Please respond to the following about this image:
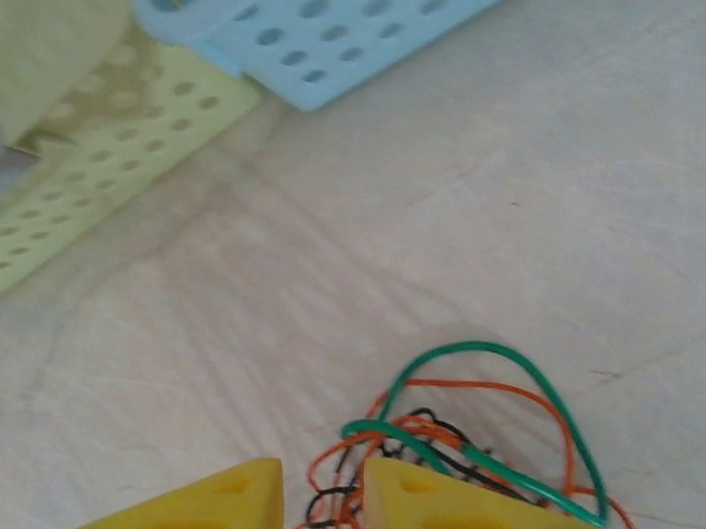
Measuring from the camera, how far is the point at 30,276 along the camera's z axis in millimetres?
265

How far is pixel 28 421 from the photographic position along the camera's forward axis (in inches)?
10.09

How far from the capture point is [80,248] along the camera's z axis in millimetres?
254

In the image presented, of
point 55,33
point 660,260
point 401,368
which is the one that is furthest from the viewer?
point 55,33

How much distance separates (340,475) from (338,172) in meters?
0.113

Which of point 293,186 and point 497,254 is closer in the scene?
point 497,254

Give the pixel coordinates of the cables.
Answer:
(437, 435)

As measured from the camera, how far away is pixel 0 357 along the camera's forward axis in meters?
0.268

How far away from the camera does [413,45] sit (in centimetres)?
19.1

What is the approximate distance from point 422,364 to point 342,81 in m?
0.104

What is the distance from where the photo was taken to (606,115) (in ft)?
0.572

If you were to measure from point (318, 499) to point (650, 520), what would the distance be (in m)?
0.107

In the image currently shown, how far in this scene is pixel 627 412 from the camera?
0.535ft

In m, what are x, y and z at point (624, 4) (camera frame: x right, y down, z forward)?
(0.085, -0.082, 0.176)

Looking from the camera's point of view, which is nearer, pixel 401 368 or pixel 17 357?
pixel 401 368

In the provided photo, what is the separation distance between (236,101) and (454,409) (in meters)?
0.142

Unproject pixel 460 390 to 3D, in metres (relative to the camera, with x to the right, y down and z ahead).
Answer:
(0.036, 0.042, 0.182)

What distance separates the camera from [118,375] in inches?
9.34
